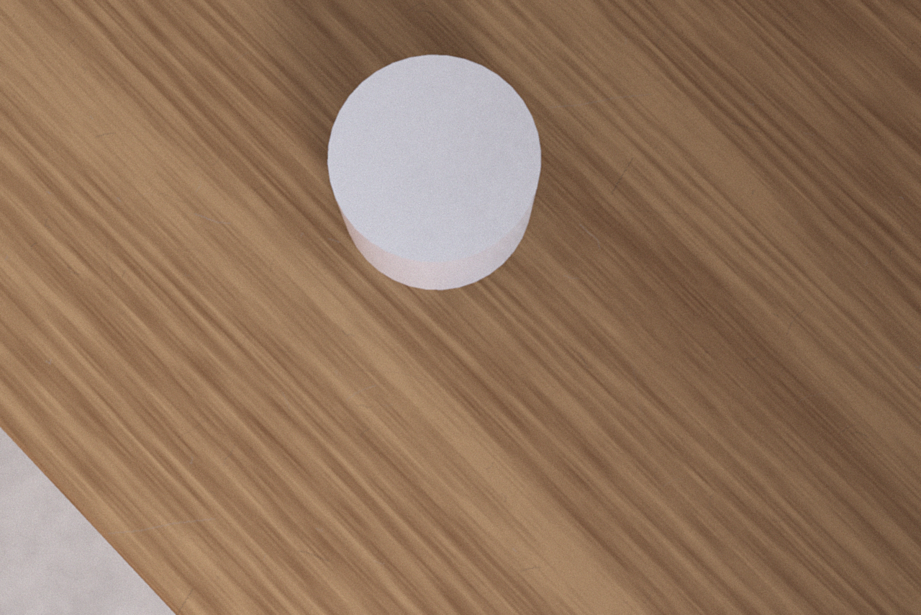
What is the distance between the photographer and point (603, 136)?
39.1 cm

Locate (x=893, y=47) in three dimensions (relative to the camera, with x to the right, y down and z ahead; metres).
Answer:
(0.126, -0.075, 0.395)

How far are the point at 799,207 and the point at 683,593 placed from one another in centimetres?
11.4

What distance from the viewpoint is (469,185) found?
1.133ft

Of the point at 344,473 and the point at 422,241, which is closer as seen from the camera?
the point at 422,241

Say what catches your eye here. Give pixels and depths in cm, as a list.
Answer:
- cylinder [434, 170]: 34.6 cm

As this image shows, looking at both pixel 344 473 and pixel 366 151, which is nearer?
pixel 366 151

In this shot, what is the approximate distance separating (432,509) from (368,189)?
9.2 cm

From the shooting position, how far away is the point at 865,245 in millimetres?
386

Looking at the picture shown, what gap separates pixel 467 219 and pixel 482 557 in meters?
0.095

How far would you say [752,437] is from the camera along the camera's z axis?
37.8 cm

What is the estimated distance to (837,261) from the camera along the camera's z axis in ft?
1.264

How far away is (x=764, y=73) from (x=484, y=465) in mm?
139

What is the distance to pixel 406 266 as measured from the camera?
354 mm

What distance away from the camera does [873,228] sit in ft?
1.269

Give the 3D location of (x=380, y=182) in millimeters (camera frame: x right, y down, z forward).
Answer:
(-20, -32, 345)

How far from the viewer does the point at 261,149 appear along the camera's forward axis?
0.390 meters
